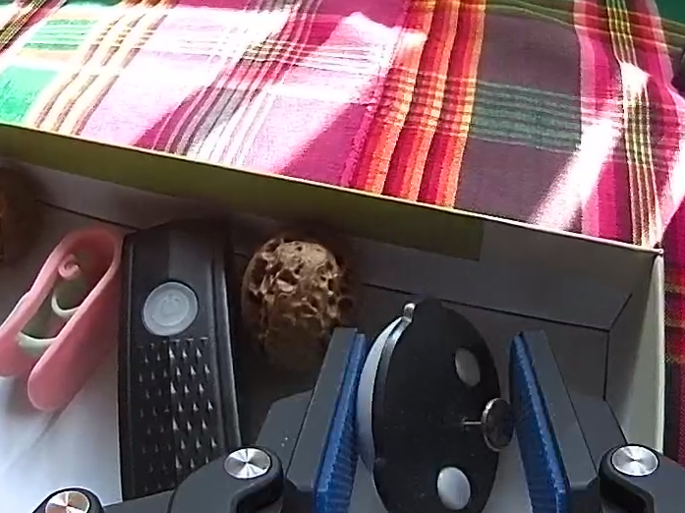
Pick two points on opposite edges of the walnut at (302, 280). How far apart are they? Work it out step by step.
Physical size ≈ 2.5 cm
Edges: (260, 345), (327, 245)
Apparent size = √((327 − 260)² + (345 − 245)²) = 120 px
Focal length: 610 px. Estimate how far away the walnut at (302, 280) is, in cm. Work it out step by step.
Distance from the camera = focal length × physical size / apparent size = 610 × 2.5 / 120 = 12.7 cm
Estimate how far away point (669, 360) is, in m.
0.142
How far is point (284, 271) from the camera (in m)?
0.120
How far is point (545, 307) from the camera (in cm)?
14.0
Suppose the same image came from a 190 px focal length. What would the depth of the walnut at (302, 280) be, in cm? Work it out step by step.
Distance from the camera = focal length × physical size / apparent size = 190 × 2.5 / 120 = 4.0 cm
